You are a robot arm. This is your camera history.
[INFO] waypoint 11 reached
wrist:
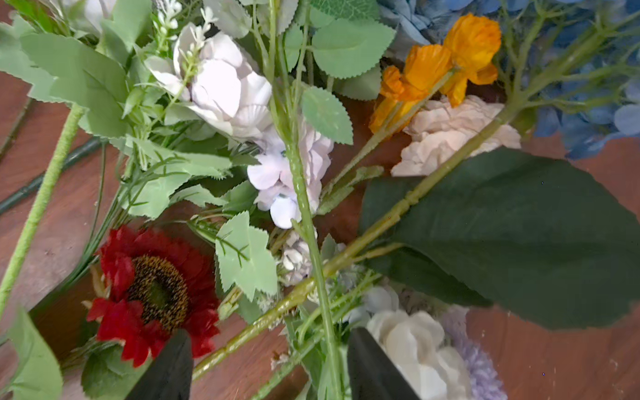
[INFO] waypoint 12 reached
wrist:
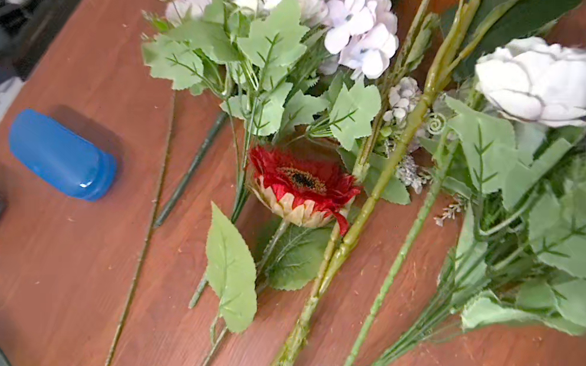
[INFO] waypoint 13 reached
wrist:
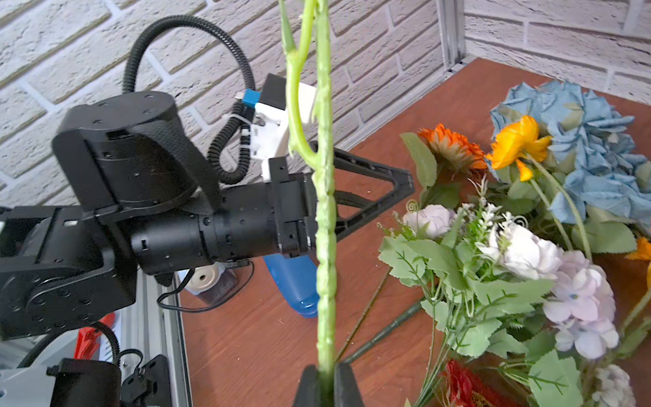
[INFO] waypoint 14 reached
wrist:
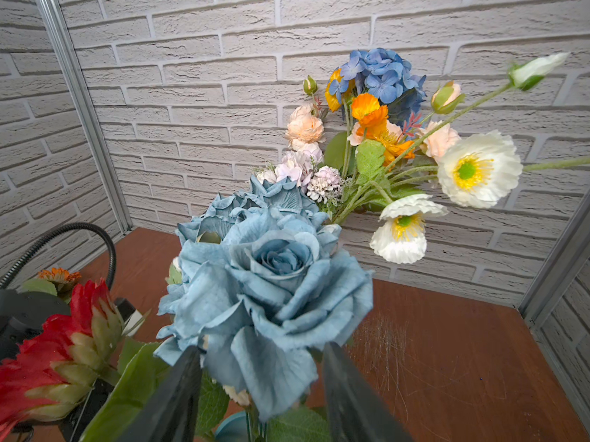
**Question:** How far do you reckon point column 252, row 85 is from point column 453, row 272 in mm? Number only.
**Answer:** 639

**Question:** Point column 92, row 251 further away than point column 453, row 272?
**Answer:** yes

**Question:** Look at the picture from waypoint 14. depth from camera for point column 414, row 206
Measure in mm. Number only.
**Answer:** 196

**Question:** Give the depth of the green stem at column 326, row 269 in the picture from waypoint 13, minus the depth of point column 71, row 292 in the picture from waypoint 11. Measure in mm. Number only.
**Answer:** -116

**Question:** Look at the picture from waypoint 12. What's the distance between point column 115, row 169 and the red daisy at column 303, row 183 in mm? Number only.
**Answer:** 226

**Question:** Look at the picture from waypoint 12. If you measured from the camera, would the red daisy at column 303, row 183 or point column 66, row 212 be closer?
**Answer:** red daisy at column 303, row 183

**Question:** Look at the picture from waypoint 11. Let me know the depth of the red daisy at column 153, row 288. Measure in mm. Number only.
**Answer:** 188

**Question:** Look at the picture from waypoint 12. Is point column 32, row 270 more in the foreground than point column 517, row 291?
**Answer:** no

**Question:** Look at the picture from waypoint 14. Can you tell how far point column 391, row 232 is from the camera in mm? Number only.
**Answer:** 227

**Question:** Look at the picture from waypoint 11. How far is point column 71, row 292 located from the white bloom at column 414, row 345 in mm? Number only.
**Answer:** 229

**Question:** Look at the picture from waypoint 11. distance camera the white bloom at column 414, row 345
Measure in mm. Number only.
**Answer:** 167

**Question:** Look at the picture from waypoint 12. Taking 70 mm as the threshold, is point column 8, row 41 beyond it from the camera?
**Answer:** yes

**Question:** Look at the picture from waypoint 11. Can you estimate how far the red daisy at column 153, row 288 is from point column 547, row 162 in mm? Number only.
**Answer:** 251

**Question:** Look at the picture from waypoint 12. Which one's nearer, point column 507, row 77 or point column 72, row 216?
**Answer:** point column 507, row 77

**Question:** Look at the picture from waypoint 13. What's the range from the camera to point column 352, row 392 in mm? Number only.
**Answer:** 79

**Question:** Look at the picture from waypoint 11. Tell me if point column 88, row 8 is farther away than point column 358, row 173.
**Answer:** no

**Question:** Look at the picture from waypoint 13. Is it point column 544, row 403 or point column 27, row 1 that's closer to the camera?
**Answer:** point column 544, row 403

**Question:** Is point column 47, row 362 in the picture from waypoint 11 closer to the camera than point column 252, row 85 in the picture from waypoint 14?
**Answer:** yes

